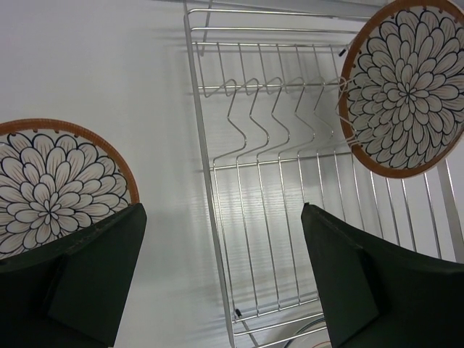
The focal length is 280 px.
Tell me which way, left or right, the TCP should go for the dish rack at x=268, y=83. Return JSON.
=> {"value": "right"}
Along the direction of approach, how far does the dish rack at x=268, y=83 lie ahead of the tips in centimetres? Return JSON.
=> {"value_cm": 29}
